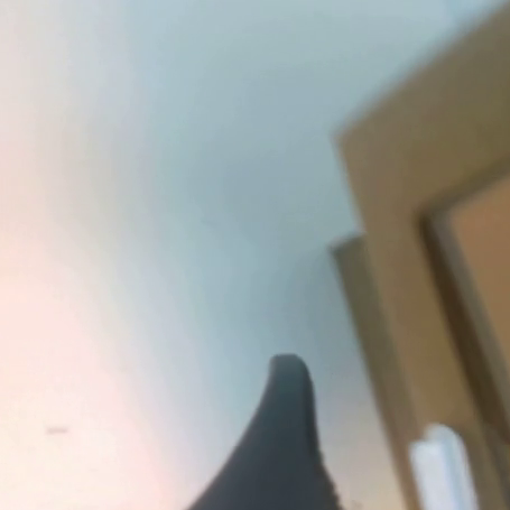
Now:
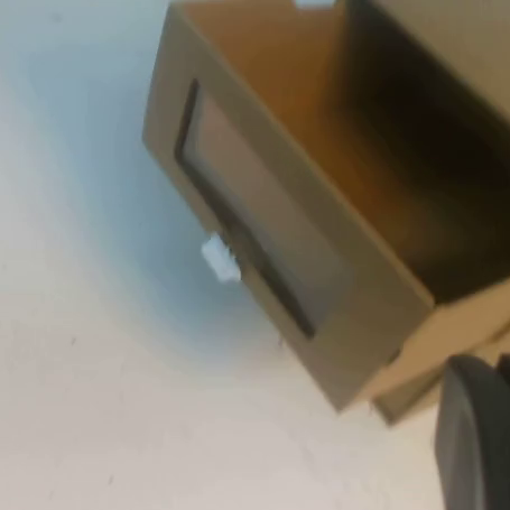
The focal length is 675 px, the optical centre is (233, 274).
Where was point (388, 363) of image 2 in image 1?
out of view
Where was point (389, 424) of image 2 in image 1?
out of view
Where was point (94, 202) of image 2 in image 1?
[147, 168]
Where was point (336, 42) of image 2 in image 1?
out of view
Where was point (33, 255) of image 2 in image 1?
[25, 233]
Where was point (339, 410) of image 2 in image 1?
out of view
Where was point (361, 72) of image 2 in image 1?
out of view
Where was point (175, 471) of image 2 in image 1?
out of view
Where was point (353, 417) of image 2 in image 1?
out of view
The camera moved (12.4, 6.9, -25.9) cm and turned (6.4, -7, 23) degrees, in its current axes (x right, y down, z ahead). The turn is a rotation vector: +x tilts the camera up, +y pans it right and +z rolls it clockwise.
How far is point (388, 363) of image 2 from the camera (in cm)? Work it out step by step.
Same point in image 1: out of view, so can't triangulate
Estimated depth ~ 37.6 cm
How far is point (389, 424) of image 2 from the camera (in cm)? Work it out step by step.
Same point in image 1: out of view, so can't triangulate
Estimated depth ~ 61.4 cm
